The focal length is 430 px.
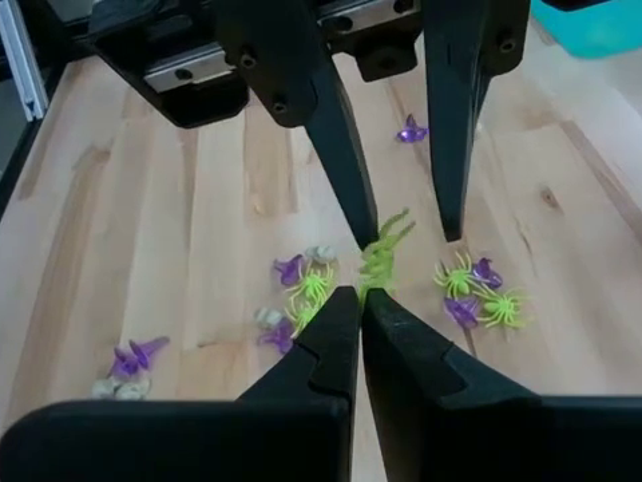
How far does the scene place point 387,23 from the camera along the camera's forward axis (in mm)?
146

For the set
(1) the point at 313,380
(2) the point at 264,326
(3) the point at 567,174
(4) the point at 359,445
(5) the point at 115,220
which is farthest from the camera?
(5) the point at 115,220

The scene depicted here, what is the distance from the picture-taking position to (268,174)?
1.178 feet

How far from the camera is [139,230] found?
0.350 meters

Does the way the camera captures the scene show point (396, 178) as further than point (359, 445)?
Yes

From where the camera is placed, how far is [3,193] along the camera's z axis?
41.8 centimetres

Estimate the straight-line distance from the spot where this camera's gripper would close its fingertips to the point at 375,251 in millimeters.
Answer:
16

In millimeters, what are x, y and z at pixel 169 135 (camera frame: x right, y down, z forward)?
(-146, -101, 418)

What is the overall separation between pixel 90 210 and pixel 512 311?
343 mm

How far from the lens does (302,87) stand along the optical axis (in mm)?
122

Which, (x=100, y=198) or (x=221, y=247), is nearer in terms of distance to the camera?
(x=221, y=247)

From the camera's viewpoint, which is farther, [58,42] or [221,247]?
[58,42]

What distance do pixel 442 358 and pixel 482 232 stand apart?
0.768ft

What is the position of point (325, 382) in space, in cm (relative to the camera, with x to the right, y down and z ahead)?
(0.1, 2.0, 6.2)

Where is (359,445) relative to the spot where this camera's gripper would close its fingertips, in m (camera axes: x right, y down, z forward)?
(0.008, 0.089, 0.117)

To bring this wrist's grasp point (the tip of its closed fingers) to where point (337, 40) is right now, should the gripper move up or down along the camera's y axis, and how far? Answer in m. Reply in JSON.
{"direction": "up", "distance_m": 0.087}

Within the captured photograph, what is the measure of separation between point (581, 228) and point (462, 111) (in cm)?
21.2

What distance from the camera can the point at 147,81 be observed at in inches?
6.15

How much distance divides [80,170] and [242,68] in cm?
34.7

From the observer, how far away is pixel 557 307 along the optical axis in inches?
9.74

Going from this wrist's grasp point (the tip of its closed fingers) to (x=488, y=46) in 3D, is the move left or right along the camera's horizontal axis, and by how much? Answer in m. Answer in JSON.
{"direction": "right", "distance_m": 0.041}

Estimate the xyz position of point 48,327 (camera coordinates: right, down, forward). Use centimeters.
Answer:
(-19.5, 6.2, 31.2)

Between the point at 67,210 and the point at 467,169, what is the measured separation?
14.88 inches

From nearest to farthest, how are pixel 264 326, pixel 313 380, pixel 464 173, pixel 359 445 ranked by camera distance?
pixel 313 380, pixel 464 173, pixel 359 445, pixel 264 326

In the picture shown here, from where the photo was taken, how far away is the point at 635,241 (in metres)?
0.260

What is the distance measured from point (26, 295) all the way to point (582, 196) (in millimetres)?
412

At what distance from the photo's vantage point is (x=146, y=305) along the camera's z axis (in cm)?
30.6
